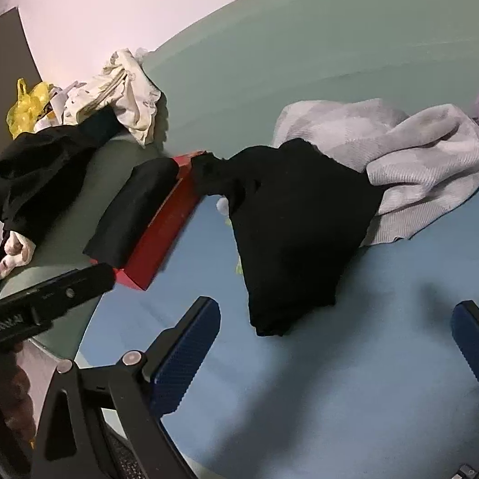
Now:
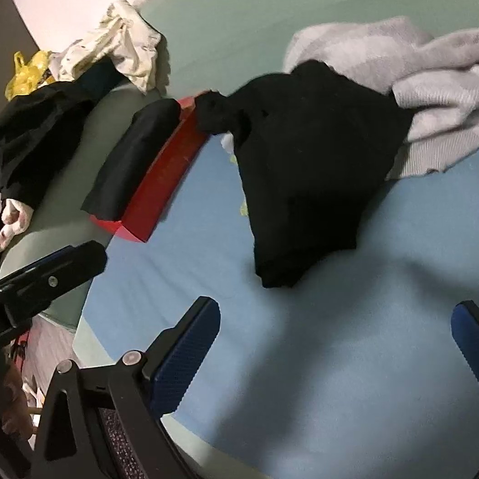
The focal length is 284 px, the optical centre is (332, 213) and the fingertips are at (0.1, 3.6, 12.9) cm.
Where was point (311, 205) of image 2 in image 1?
[296, 262]
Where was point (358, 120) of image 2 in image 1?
[338, 195]
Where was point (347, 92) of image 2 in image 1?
[329, 168]
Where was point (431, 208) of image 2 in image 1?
[398, 270]
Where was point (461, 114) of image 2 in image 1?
[423, 190]
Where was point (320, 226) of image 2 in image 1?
[305, 285]
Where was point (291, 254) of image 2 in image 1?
[280, 308]
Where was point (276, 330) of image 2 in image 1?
[269, 372]
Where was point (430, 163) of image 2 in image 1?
[397, 232]
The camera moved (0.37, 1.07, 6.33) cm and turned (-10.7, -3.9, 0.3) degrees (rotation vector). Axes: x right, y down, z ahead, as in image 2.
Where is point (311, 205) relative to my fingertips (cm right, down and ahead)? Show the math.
Match in image 1: (296, 262)
Lens distortion: small
With the camera's turn undone = (296, 262) rotated by (10.7, 3.9, -0.3) degrees = (316, 208)
Parallax in x = 316 − 311 = 5 px, too small to triangulate
Estimated depth ≈ 29.7 cm
Right of the camera = (x − centre x) × depth / focal length = (311 − 332) × 29.7 / 284 = -2.2 cm
Down from the camera = (y − centre y) × depth / focal length = (205 − 213) × 29.7 / 284 = -0.8 cm
Offset = (right, down, depth) − fingertips = (-2.2, -0.8, 29.7) − (0.1, 3.6, 12.9) = (-2.3, -4.4, 16.8) cm
Between the fingers? no
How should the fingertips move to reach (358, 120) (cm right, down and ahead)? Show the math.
Match in image 1: (338, 195)
Lens distortion: too large to triangulate
Estimated depth ≈ 31.1 cm
Right of the camera ≈ 3.0 cm
Down from the camera ≈ -10.6 cm
Offset = (right, down, depth) − fingertips = (3.0, -10.6, 31.1) − (0.1, 3.6, 12.9) = (2.9, -14.2, 18.2) cm
Between the fingers? no
